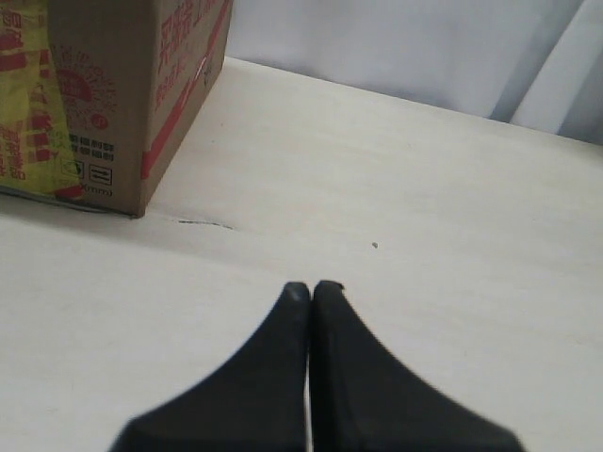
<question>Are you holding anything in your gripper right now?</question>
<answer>No, I don't see anything held in my gripper.</answer>
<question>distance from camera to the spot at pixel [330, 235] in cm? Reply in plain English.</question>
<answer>The scene depth at the spot at pixel [330, 235] is 40 cm.</answer>
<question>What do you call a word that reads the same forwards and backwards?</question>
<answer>A word that reads the same in both directions is called a palindrome.</answer>
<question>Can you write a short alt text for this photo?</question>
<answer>A dark gripper points across a pale, mostly empty surface with a brown cardboard box at the upper left.</answer>
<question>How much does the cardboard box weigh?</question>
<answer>I can't tell from a photo.</answer>
